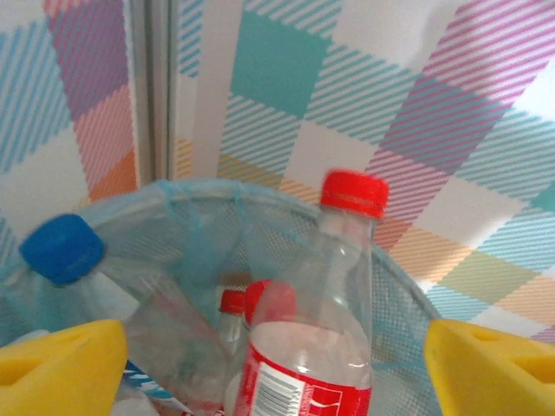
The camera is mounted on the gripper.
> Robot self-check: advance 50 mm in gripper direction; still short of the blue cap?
yes
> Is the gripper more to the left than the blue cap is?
no
